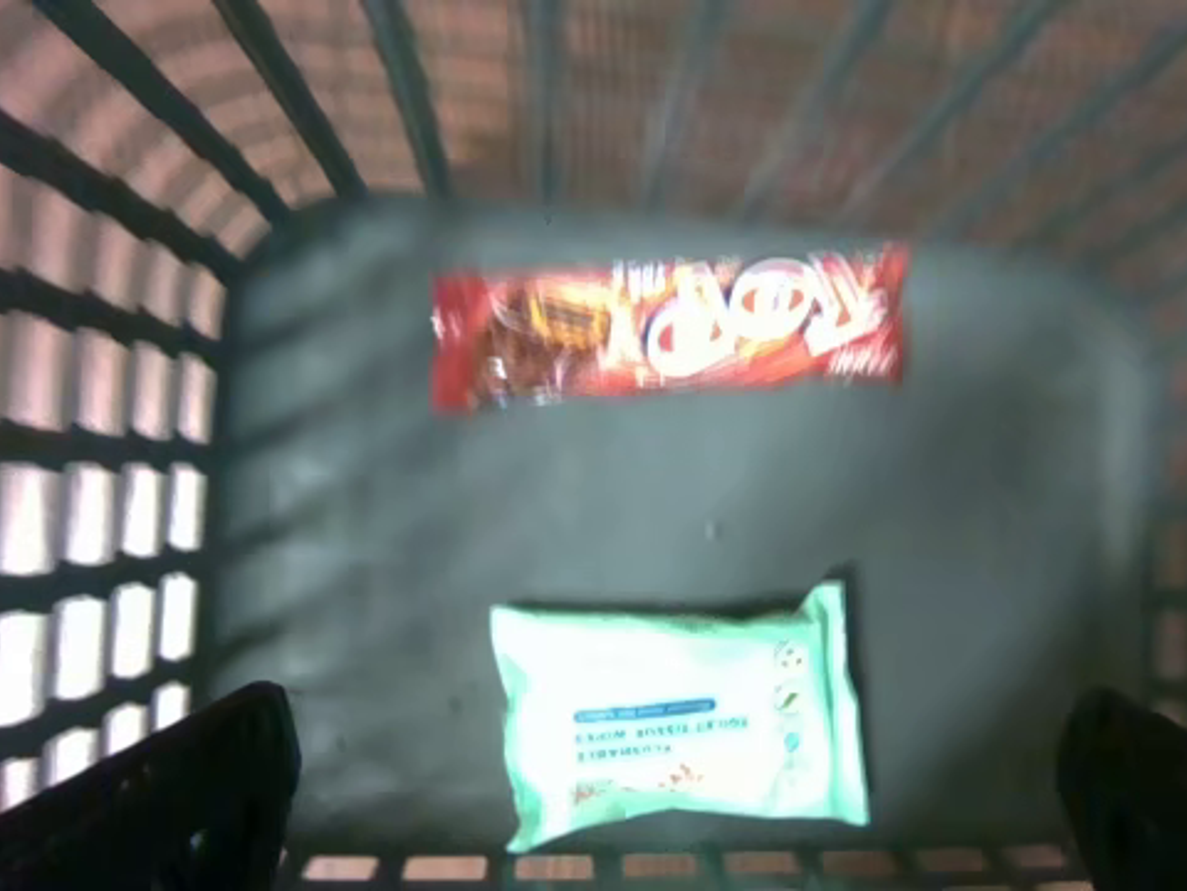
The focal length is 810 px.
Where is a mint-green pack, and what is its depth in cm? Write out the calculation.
Location: (678, 718)
Opposite edges: (506, 729), (856, 703)
Size in the image = √((856 − 506)² + (729 − 703)²) = 351 px
Real size ≈ 12.7 cm
Distance = focal length × real size / size in the image = 810 × 12.7 / 351 = 29.3 cm
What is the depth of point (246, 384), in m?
0.281
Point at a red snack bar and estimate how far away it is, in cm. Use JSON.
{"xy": [666, 335], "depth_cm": 29.4}
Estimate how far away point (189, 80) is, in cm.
19.8
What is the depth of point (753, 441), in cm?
31.1
